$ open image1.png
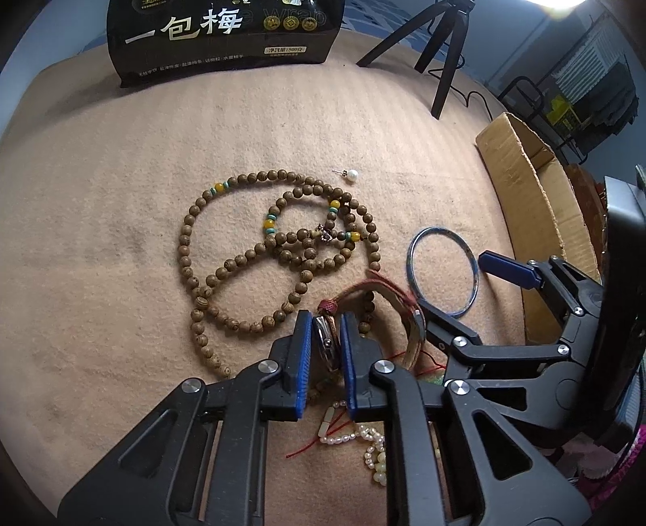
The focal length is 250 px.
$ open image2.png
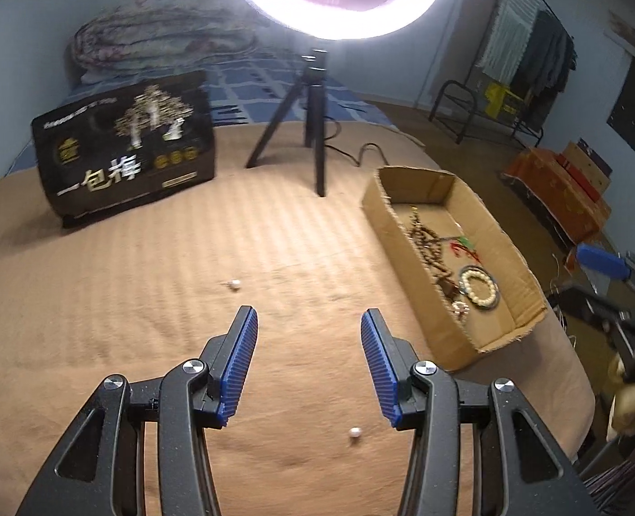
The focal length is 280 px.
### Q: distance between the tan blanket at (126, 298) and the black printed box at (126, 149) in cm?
They're about 17.2 centimeters apart.

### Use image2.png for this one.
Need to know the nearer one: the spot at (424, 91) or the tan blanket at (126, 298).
The tan blanket at (126, 298) is in front.

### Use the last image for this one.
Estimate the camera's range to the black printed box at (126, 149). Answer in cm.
Its depth is about 25.0 centimeters.

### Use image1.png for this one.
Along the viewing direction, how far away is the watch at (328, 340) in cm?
11.2 centimeters from the camera.

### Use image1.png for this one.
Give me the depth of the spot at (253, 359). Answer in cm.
11.8 centimeters from the camera.

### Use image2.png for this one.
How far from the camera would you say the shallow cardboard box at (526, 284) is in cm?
That's 29.1 centimeters.

